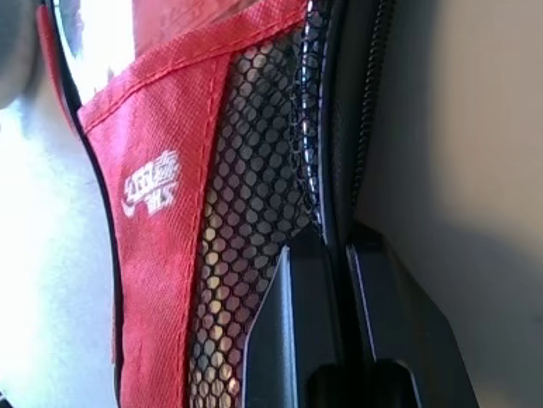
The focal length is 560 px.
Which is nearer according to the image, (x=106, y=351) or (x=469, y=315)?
(x=469, y=315)

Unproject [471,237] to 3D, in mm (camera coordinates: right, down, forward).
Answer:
(47, 8, 125)

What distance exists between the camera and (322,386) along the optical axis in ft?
0.28

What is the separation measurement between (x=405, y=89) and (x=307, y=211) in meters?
0.04

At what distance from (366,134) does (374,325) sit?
57mm

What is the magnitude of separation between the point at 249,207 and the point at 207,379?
0.05 m

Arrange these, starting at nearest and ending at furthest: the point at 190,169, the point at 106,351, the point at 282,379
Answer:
the point at 282,379
the point at 190,169
the point at 106,351

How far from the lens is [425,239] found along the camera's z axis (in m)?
0.13

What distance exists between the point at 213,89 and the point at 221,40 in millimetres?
15

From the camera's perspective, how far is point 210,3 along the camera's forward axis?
0.19 meters

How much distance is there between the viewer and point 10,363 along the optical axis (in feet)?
1.00

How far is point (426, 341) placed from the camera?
8.9 centimetres

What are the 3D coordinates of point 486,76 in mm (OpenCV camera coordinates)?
(49, -29, 123)

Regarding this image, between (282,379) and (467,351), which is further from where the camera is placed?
(467,351)

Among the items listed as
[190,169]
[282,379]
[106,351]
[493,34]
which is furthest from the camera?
[106,351]

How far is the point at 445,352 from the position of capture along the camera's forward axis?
0.287ft

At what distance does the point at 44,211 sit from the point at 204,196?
15.7cm

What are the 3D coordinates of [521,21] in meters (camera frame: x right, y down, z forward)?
(0.055, -0.040, 0.117)

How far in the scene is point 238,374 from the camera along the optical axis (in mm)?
142

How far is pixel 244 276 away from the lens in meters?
0.15

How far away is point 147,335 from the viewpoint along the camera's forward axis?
0.18m

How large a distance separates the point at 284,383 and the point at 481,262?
0.196 feet

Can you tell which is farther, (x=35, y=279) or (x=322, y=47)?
(x=35, y=279)
